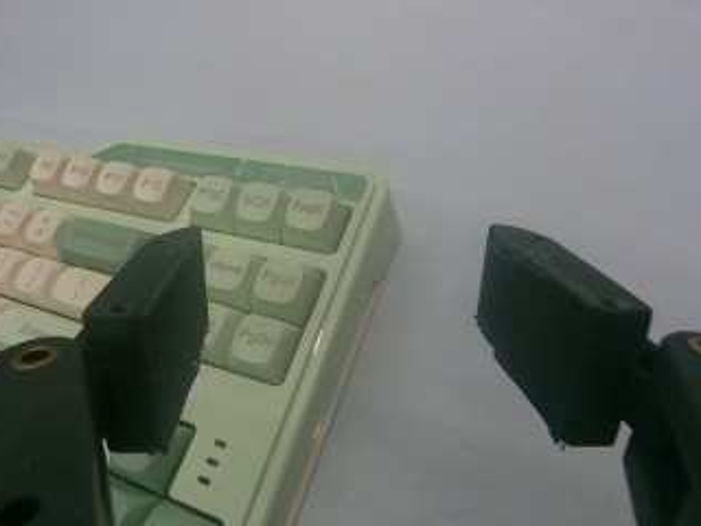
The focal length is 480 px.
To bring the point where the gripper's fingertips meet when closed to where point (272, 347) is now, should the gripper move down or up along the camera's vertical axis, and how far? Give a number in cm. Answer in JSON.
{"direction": "down", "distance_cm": 1.8}

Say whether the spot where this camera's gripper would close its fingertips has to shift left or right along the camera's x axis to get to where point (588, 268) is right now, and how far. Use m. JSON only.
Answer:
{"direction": "right", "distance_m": 0.041}

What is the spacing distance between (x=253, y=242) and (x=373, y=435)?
0.074 m

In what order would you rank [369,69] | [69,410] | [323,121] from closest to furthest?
[69,410] < [323,121] < [369,69]

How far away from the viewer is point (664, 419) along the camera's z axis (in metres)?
0.069

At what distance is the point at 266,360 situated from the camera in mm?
135

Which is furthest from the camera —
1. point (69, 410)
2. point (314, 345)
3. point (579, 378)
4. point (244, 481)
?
point (314, 345)

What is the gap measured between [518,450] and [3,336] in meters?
0.169

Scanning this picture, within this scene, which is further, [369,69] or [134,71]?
[134,71]

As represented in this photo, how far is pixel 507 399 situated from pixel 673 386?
9.2 centimetres

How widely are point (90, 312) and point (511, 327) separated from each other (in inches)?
2.92

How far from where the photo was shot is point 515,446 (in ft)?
0.478

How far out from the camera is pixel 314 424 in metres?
0.140

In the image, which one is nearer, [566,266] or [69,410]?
[69,410]

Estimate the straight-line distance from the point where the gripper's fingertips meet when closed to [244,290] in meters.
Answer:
0.046

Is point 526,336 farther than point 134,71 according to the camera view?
No

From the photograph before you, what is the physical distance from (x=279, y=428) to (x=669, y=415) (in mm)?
91

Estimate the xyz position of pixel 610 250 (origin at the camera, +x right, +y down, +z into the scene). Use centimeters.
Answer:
(9.4, -0.4, 18.0)

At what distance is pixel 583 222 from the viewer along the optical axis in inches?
7.44

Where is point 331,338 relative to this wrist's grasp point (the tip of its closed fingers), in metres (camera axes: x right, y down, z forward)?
(-0.005, 0.016, 0.031)

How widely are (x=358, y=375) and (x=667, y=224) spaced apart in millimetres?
126

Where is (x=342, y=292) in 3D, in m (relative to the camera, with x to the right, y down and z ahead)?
(-0.003, 0.009, 0.150)

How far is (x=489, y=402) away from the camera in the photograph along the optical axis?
15.4 cm

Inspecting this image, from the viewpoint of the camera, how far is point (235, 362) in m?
0.136

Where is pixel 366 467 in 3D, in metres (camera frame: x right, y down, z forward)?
(0.005, 0.063, 0.147)

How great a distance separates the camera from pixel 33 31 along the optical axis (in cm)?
36.6

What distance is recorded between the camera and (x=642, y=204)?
19.0 cm
